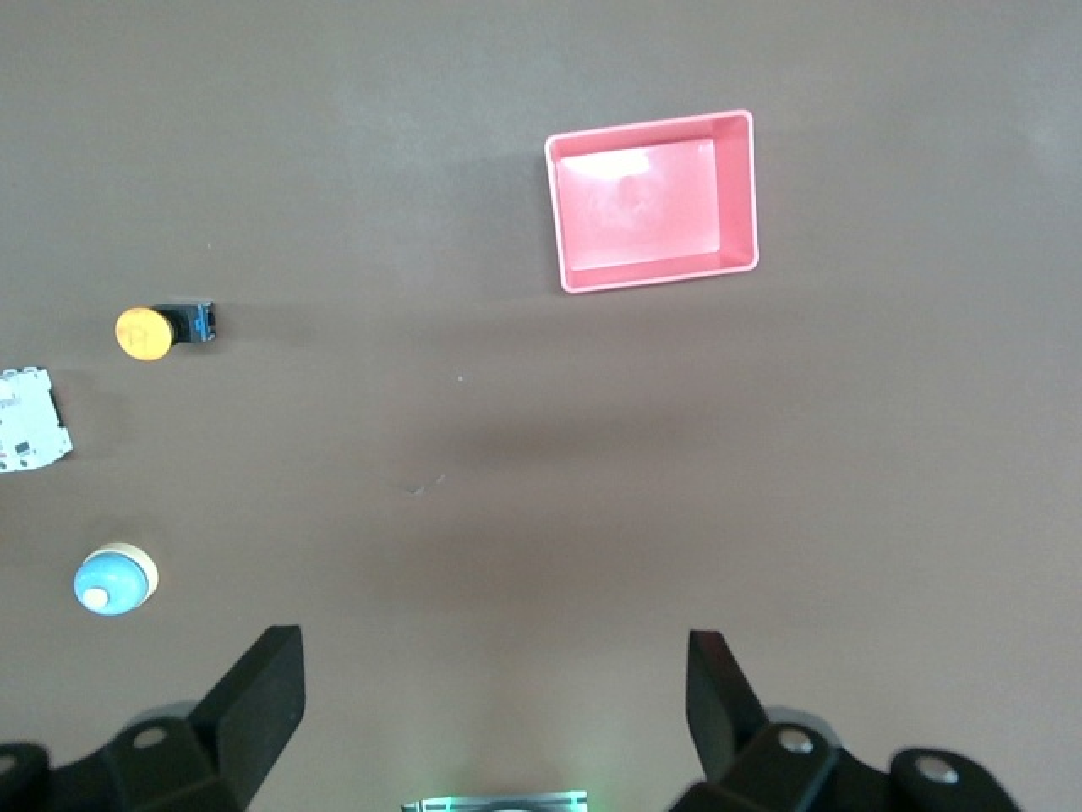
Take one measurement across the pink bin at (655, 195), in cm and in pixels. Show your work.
Actual span ≈ 15.3 cm
Edge pixels: (555, 214), (754, 189)
Span in the image = sqrt((754 - 555)^2 + (214 - 189)^2) = 201 px
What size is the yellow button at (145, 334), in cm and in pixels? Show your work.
Actual span ≈ 3.9 cm
Edge pixels: (125, 313), (165, 354)
Span in the image = sqrt((165 - 125)^2 + (354 - 313)^2) = 57 px
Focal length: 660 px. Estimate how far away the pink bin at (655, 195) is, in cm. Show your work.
Depth = focal length * actual span / span in the image = 660 * 15.3 / 201 = 50.2 cm
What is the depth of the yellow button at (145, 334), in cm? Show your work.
Depth = focal length * actual span / span in the image = 660 * 3.9 / 57 = 45.2 cm
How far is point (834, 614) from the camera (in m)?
0.636
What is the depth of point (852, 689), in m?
0.660
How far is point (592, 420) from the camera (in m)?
0.576
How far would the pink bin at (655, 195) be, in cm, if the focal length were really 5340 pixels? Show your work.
Depth = focal length * actual span / span in the image = 5340 * 15.3 / 201 = 406.5 cm
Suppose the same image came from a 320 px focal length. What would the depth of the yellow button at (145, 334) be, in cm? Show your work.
Depth = focal length * actual span / span in the image = 320 * 3.9 / 57 = 21.9 cm
